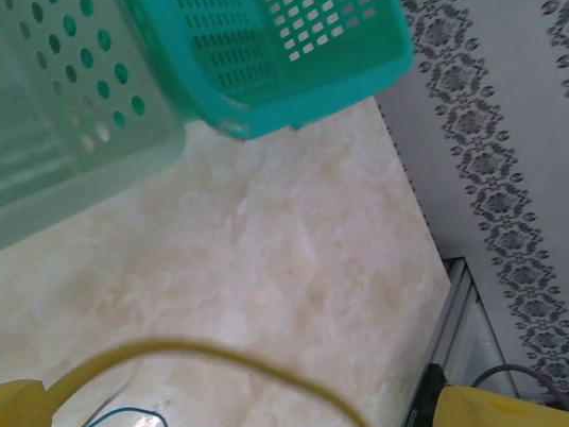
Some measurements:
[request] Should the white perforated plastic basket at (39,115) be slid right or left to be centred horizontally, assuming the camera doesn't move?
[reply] right
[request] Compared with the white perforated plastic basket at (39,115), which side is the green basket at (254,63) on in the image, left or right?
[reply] right
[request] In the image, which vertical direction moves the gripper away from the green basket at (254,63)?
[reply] down
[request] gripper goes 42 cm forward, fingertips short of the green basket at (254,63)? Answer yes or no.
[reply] no
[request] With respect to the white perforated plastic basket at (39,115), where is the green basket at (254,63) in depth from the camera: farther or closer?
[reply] farther
